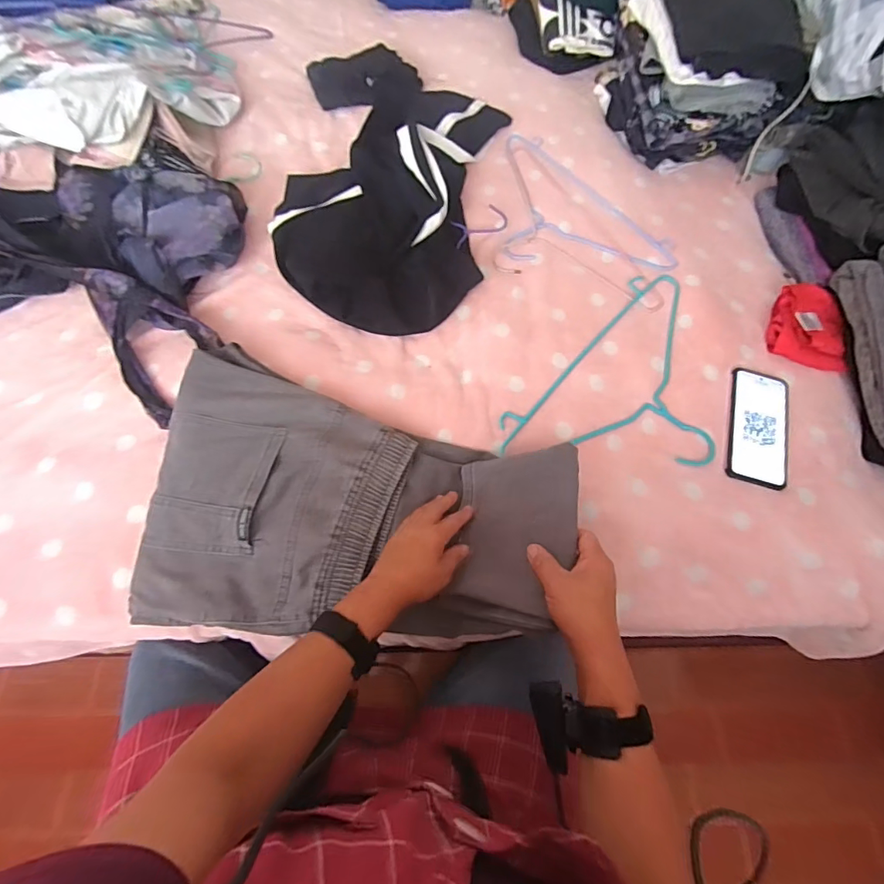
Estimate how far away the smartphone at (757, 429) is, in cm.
63.6
